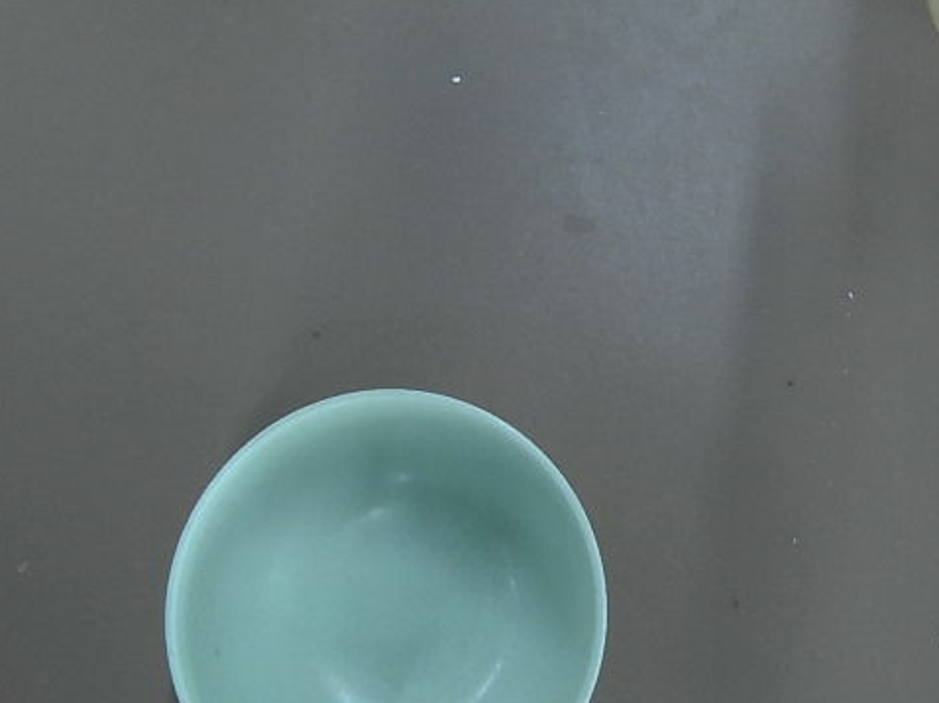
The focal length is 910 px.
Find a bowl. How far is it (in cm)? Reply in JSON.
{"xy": [386, 594], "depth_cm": 32.8}
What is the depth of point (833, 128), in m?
0.371
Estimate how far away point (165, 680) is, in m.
0.326
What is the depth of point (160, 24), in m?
0.383
